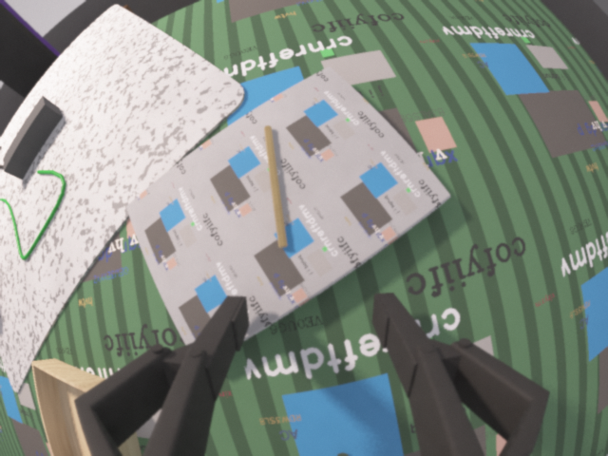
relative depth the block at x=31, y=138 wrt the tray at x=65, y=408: 5.7 centimetres
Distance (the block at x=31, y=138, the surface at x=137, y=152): 20.3 centimetres
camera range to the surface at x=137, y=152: 19.4 centimetres
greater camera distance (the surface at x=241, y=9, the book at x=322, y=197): The surface at x=241, y=9
